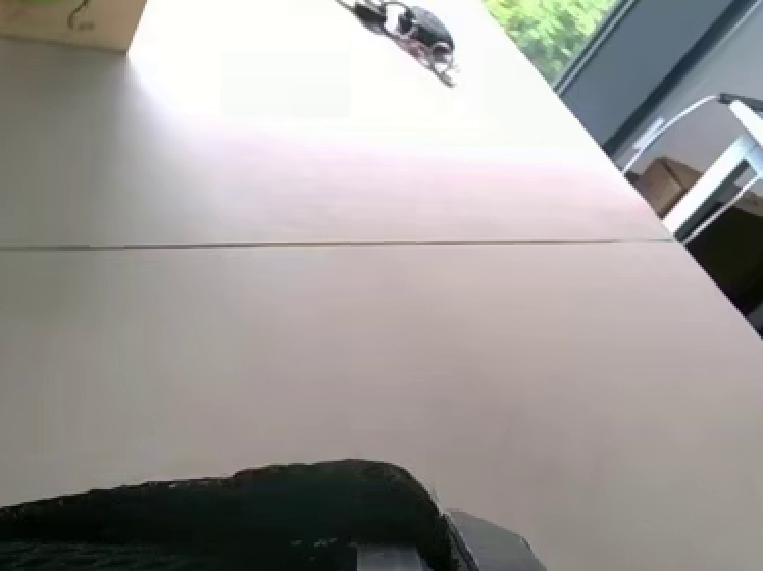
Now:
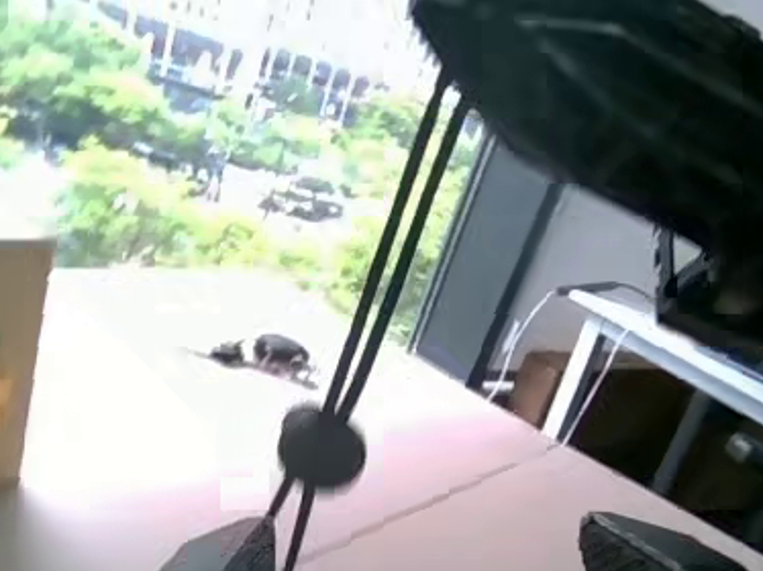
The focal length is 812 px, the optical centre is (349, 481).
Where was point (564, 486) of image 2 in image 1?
[660, 283]
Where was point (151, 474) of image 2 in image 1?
[263, 102]
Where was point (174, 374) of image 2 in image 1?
[310, 14]
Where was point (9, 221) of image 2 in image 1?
out of view
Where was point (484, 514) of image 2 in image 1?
[578, 274]
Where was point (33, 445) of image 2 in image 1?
[149, 25]
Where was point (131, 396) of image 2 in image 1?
[259, 17]
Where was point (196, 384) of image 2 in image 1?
[330, 34]
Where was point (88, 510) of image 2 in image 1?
[191, 112]
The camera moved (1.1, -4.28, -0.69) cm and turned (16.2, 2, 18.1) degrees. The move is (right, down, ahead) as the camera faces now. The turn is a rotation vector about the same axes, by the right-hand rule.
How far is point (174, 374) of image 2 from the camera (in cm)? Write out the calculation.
Same point in image 1: (310, 14)
Lens distortion: too large to triangulate
Depth ≈ 53.9 cm
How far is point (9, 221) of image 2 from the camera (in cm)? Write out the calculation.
Same point in image 1: out of view, so can't triangulate
Depth ≈ 32.4 cm
